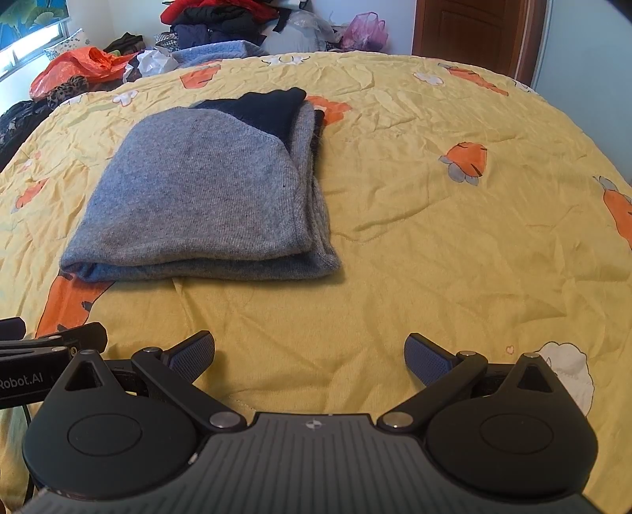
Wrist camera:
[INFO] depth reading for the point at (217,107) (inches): 11.6
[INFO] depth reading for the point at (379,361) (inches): 5.9
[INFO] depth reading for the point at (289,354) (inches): 6.1
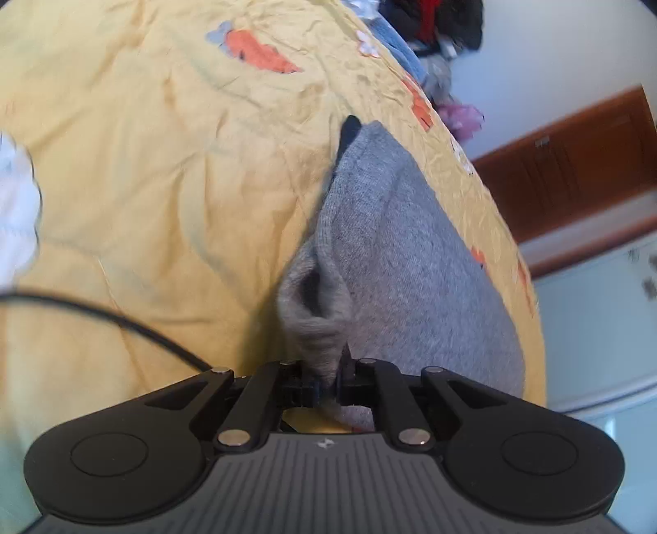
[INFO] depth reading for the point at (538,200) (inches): 82.1
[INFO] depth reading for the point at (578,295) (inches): 43.5
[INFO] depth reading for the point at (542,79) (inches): 58.3
